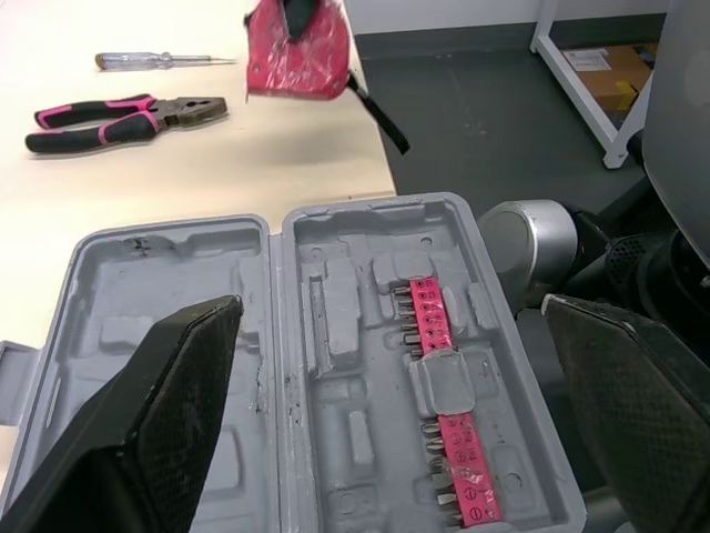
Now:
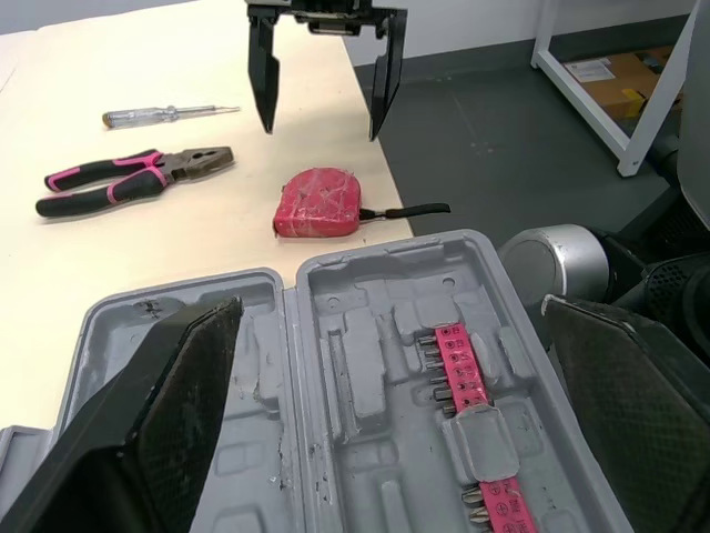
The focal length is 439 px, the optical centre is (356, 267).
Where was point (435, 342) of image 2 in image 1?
[409, 293]
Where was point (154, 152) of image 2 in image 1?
[148, 97]
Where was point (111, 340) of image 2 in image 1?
[99, 273]
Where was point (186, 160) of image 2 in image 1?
[180, 107]
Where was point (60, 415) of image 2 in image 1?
[49, 337]
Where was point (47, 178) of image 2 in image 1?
[37, 113]
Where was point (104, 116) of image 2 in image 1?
[97, 56]
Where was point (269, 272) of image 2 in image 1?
[256, 219]
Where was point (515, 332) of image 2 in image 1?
[483, 288]
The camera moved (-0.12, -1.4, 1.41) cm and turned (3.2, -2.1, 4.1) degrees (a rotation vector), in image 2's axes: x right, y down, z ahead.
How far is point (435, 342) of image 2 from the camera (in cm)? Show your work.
Same point in image 1: (409, 293)
Lens distortion: small
Corrected for the turn = (409, 293) rotated by (-3.2, 2.1, -4.1) degrees = (428, 313)
Shift in y = 313 - 342 = -29 px
Pixels from centre = 313 - 267 = 46 px
Depth = (focal length * move down - pixels from centre * move ahead) / shift = (439 * (-1.4) - 46 * 1.41) / (-29) = (-614.6 - 64.86) / (-29) = -679.46 / (-29) = 23.4 cm
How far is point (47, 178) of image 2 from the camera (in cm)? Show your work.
Same point in image 1: (37, 113)
Lens distortion: small
Corrected for the turn = (37, 113) rotated by (-3.2, 2.1, -4.1) degrees = (57, 165)
Shift in y = 165 - 178 = -13 px
Pixels from centre = 165 - 267 = -102 px
Depth = (focal length * move down - pixels from centre * move ahead) / shift = (439 * (-1.4) - (-102) * 1.41) / (-13) = (-614.6 - (-143.82)) / (-13) = -470.78 / (-13) = 36.2 cm
